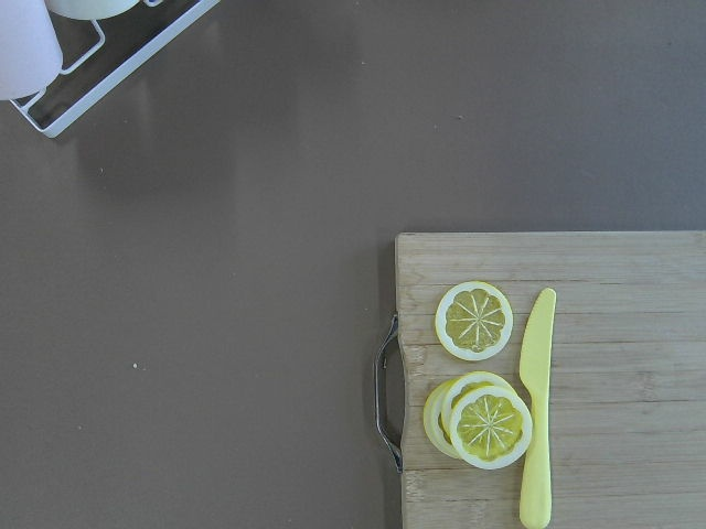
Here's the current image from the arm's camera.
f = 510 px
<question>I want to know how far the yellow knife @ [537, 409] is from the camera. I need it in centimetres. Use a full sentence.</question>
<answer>The camera is separated from the yellow knife @ [537, 409] by 37.2 centimetres.</answer>
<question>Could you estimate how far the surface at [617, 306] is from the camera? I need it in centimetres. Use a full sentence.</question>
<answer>The surface at [617, 306] lies at roughly 39.1 centimetres from the camera.</answer>
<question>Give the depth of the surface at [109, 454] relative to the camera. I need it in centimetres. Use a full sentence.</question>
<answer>The distance between the lens and the surface at [109, 454] is 37.3 centimetres.</answer>
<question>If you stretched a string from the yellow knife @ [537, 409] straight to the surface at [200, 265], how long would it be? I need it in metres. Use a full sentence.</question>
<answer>In the real scene, the yellow knife @ [537, 409] and the surface at [200, 265] are separated by 0.273 metres, point to point.</answer>
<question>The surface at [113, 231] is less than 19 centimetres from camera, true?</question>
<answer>no</answer>
